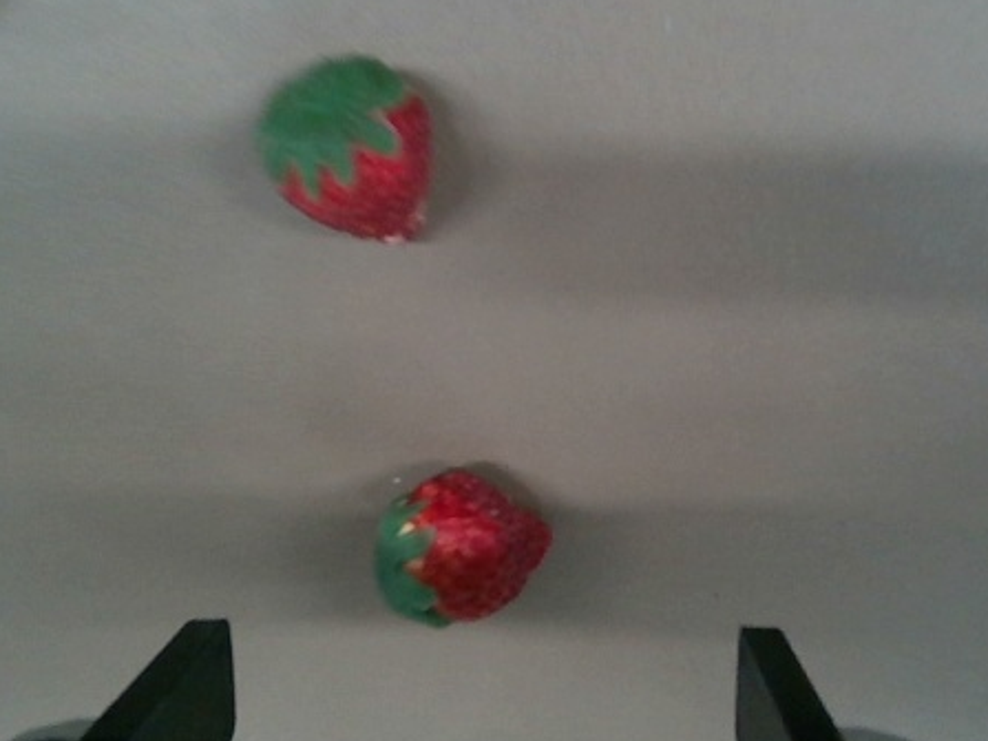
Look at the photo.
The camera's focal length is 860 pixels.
Up or down in my own frame, to aim at the strawberry near (345, 129)? Use a full sentence.
From the wrist cam's viewpoint, getting the tool on the strawberry near (345, 129) means going up.

Does the strawberry near (345, 129) lie on the left-hand or right-hand side of the gripper? Use a full sentence.
With respect to the fingers, the strawberry near (345, 129) is located on the left.

